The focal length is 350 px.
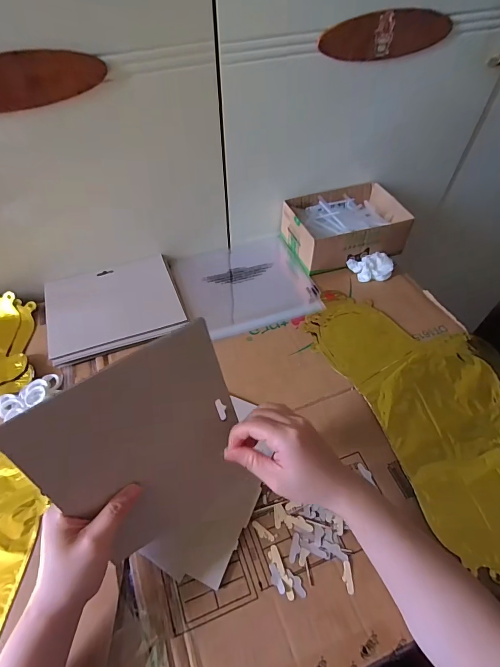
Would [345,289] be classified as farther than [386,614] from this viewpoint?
Yes

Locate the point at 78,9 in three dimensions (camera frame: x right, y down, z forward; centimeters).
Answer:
(-26.0, -48.8, 56.5)

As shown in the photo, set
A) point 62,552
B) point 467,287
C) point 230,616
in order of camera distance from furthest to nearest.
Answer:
point 467,287 > point 230,616 > point 62,552

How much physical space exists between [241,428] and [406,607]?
0.699 ft

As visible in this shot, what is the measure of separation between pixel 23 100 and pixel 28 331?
11.83 inches

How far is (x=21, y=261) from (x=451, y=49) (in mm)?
744

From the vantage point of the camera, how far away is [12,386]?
46.7 centimetres

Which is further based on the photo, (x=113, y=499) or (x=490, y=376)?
(x=490, y=376)

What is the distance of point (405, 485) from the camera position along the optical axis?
0.389 metres

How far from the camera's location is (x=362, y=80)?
61.3cm

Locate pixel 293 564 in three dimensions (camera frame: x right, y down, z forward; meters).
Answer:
(0.044, 0.234, 0.343)

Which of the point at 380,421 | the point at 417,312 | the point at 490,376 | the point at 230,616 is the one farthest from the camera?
the point at 417,312

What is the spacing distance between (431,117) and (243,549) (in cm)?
75.2

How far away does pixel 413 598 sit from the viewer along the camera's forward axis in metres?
0.288

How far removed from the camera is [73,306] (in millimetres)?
590

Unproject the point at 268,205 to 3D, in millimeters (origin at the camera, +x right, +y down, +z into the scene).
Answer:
(36, -247, 715)

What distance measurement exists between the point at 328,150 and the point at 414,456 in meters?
0.551

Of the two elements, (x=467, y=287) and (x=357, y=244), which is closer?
(x=357, y=244)

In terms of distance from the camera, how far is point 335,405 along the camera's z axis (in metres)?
0.445

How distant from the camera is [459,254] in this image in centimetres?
131.2

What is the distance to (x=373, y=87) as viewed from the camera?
619 mm

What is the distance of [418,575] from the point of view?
28.1cm

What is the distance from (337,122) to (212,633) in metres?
0.757
